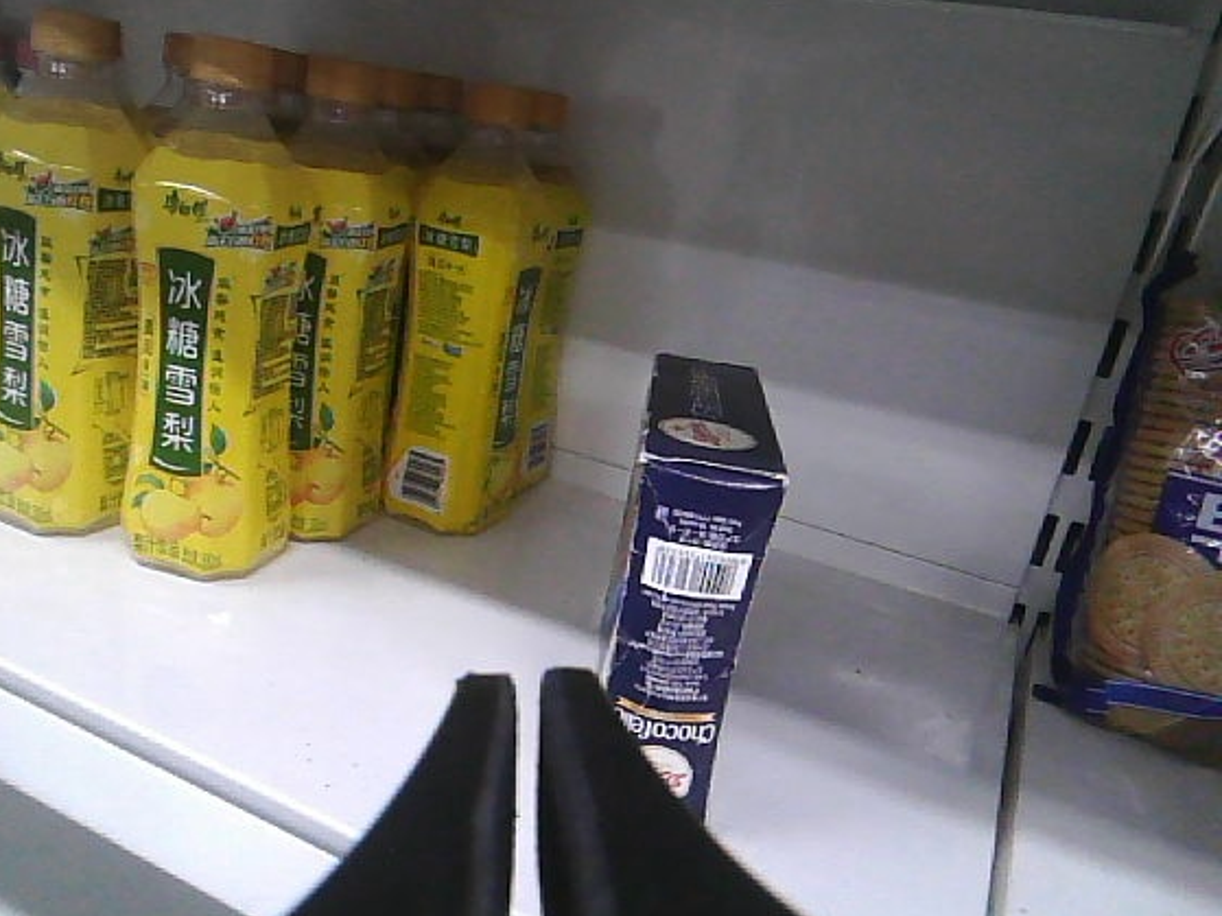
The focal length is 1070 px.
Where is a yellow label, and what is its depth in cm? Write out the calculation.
Position in the image: (53, 178)
Edges: (61, 116), (61, 532)
Size in the image = 532 - 116 = 416 px
True size ≈ 17.3 cm
Depth = focal length * true size / size in the image = 1070 * 17.3 / 416 = 44.5 cm
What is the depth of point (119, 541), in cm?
48.0
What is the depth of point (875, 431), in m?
0.56
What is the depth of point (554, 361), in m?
0.60
